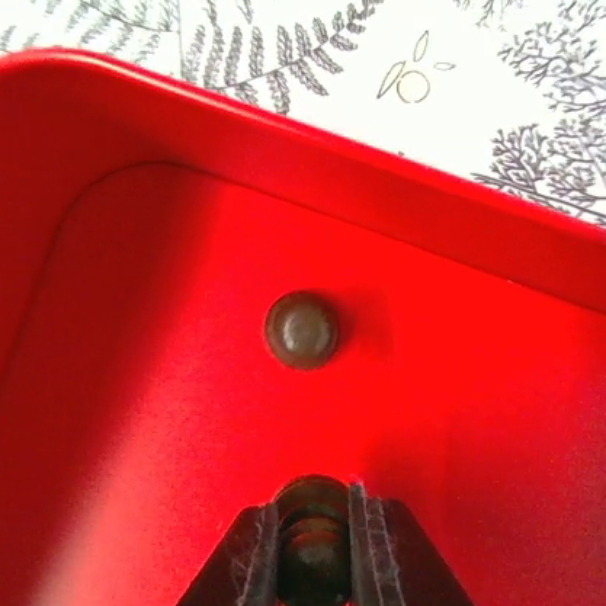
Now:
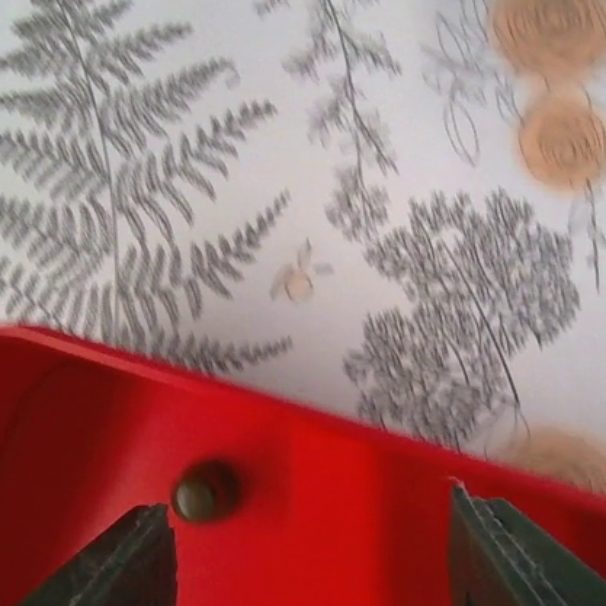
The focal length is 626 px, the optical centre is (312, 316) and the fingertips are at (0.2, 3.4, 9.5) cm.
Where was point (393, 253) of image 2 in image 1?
[532, 50]
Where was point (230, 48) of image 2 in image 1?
out of view
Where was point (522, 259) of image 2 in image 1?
out of view
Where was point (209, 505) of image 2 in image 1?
[324, 342]
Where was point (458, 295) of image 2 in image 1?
out of view
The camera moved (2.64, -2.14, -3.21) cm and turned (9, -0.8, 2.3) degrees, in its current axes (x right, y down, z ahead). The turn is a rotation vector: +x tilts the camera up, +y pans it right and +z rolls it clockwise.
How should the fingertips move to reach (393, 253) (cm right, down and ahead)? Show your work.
Match in image 1: (532, 50)
Lens distortion: small
Without the rotation = (532, 50) rotated by (-9, 0.8, -2.3) degrees = (522, 151)
Shift in x = 522 - 393 = 129 px
Pixels from centre = 522 - 312 = 210 px
Depth = (focal length * move right - pixels from centre * move ahead) / shift = (626 * 2.64 - 210 * (-3.21)) / 129 = (1652.64 - (-674.1)) / 129 = 2326.74 / 129 = 18.0 cm
Right of the camera = (x - centre x) * depth / focal length = (393 - 312) * 18.0 / 626 = 2.3 cm
Down from the camera = (y - centre y) * depth / focal length = (253 - 316) * 18.0 / 626 = -1.8 cm
Offset = (right, down, depth) - fingertips = (2.3, -1.8, 18.0) - (0.2, 3.4, 9.5) = (2.1, -5.2, 8.5) cm
If I closed now, would that point be between the fingertips? no
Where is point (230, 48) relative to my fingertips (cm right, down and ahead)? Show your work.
Match in image 1: out of view, so can't triangulate
Estimated depth: about 19.1 cm
Right of the camera = (x - centre x) * depth / focal length = (230 - 312) * 19.1 / 626 = -2.5 cm
Down from the camera = (y - centre y) * depth / focal length = (48 - 316) * 19.1 / 626 = -8.2 cm
Offset = (right, down, depth) - fingertips = (-2.5, -8.2, 19.1) - (0.2, 3.4, 9.5) = (-2.7, -11.6, 9.6) cm
If I closed now, would that point be between the fingertips? no
